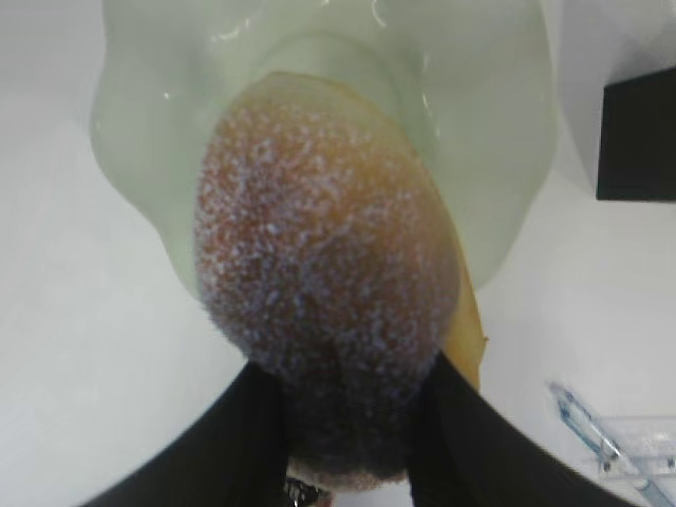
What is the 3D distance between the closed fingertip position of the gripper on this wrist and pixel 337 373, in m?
0.04

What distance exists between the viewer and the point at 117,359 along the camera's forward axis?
27.2 cm

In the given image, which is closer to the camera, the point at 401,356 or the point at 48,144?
the point at 401,356

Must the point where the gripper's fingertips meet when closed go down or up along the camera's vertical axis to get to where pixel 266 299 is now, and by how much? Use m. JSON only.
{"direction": "up", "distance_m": 0.022}

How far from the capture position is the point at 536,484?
6.6 cm

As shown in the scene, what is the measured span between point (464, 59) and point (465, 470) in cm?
24.8

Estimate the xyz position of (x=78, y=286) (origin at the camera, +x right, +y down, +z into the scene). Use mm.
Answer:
(-132, 25, 265)

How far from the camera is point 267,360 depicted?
85 millimetres

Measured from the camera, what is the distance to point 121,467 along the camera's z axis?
0.28 m

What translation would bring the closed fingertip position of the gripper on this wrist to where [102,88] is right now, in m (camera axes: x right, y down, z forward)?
(-0.100, -0.093, 0.096)

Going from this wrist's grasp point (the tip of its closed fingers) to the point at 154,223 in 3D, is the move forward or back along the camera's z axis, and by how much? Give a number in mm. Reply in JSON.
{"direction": "forward", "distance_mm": 98}

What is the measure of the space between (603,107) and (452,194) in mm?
126

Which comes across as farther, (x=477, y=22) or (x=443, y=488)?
(x=477, y=22)

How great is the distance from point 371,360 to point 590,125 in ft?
0.98

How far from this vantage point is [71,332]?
266 millimetres

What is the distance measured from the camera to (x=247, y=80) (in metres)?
0.27

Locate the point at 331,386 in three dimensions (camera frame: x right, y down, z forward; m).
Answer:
(-0.001, 0.025, 0.086)

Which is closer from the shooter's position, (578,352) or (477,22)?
(477,22)

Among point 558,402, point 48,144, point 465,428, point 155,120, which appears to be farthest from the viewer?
point 558,402

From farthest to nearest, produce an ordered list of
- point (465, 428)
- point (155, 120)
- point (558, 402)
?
point (558, 402), point (155, 120), point (465, 428)

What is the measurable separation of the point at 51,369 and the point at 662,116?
34.7 centimetres

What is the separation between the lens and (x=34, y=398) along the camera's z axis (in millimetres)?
264

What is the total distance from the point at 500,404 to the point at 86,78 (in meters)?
0.30

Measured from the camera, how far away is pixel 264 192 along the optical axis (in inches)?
3.14

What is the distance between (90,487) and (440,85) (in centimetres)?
28.4

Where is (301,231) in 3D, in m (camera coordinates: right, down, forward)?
(-0.006, -0.001, 0.078)

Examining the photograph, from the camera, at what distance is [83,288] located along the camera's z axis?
0.27 m
